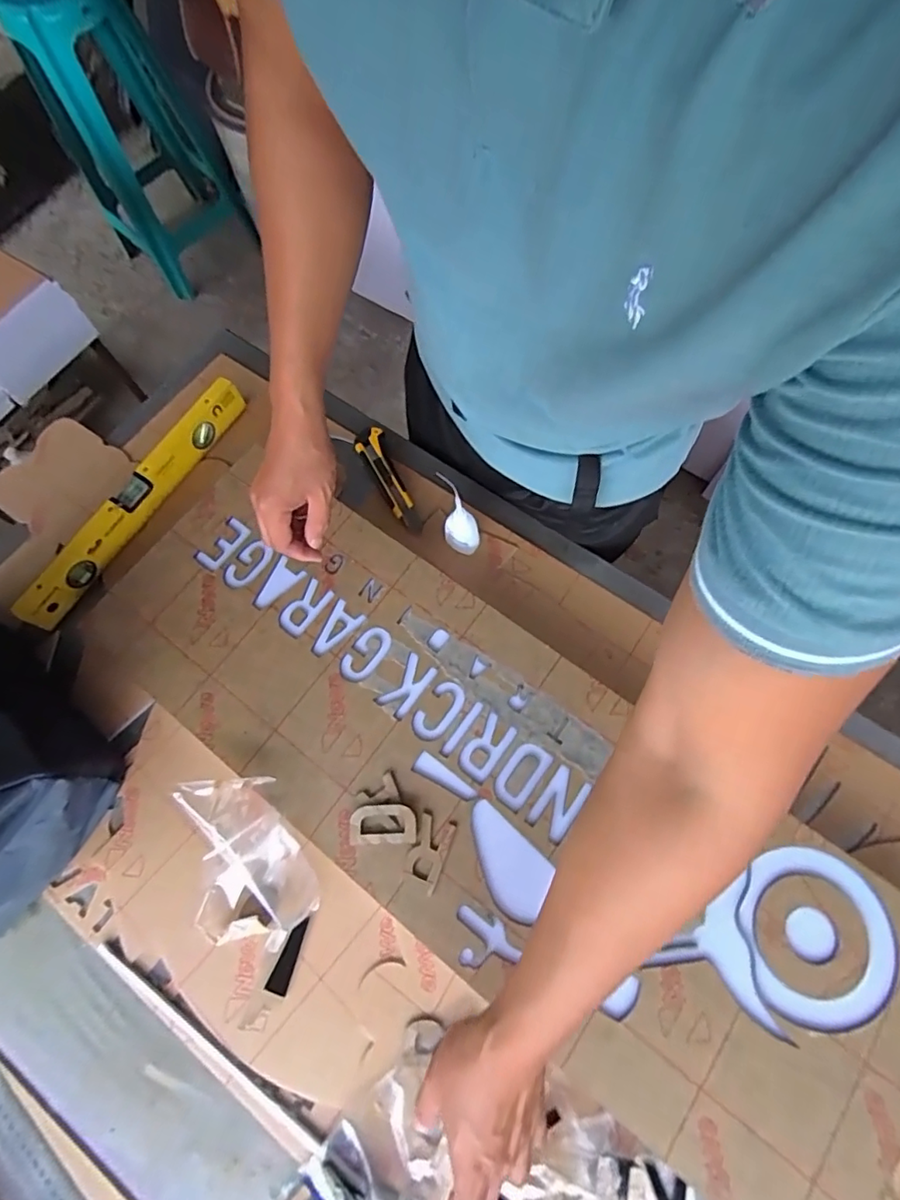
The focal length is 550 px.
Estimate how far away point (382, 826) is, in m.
0.53
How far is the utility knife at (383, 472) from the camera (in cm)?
71.4
